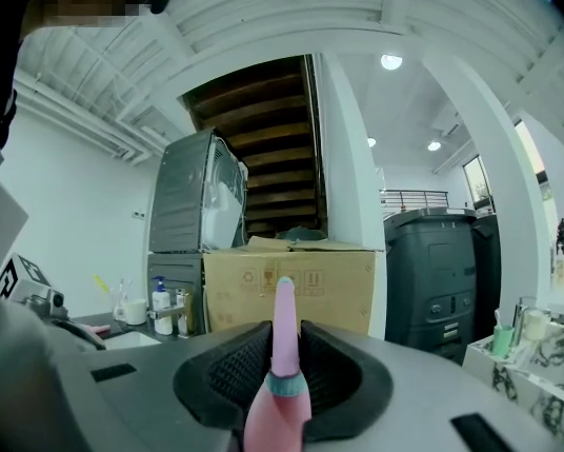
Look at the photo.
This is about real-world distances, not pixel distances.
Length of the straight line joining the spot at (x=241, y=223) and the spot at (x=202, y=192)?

approx 0.408 m

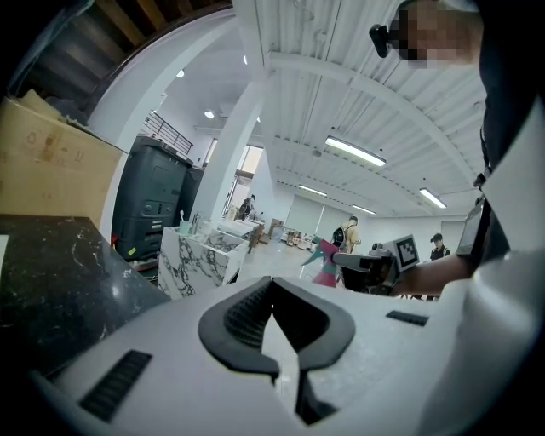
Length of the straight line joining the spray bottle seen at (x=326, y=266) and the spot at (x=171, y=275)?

approx 0.860 m

